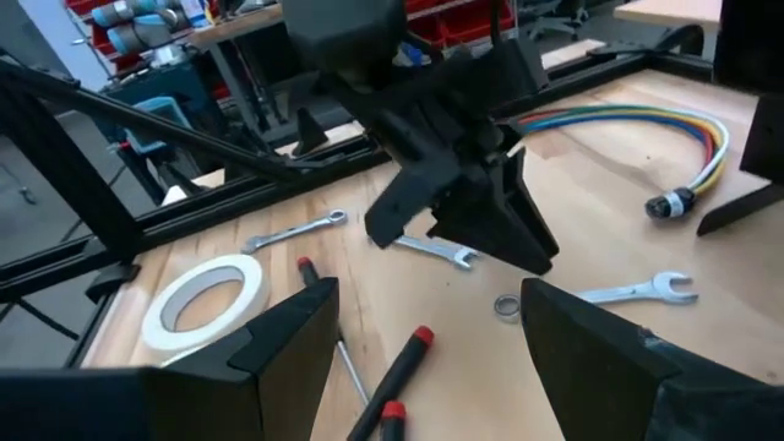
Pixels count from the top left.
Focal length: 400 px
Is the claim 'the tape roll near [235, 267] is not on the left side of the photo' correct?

no

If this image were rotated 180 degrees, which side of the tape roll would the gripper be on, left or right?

left

